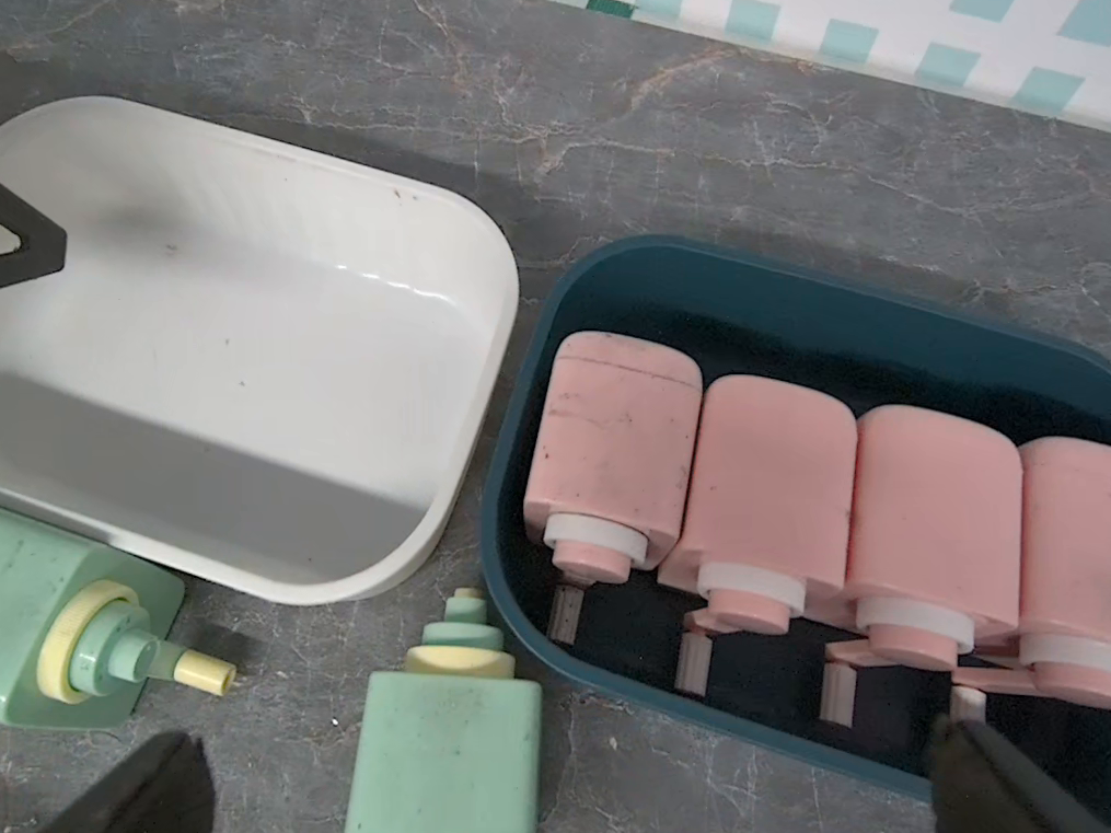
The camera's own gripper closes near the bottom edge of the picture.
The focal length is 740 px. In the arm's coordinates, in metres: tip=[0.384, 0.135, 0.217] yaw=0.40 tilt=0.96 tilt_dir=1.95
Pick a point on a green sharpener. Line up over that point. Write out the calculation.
Green sharpener: pixel (437, 779)
Going straight down, the gripper lands at: (549, 797)
Offset right in the picture ≈ -0.032 m
Offset up in the picture ≈ 0.003 m
Picture right, in the arm's axes = (cos(yaw), sin(yaw)) = (cos(0.40), sin(0.40)) = (0.921, 0.389)
Picture up, in the arm's axes = (-sin(yaw), cos(yaw)) = (-0.389, 0.921)
Move = offset right × picture right + offset up × picture up = -0.032 × (0.921, 0.389) + 0.003 × (-0.389, 0.921) = (-0.031, -0.010) m
Goal = tip + move = (0.384, 0.135) + (-0.031, -0.010) = (0.353, 0.125) m
Distance to move = √((-0.031)² + (-0.010)²) = 0.033 m
Already lined up (within 0.02 m)? 0.033 ≥ 0.02, so no
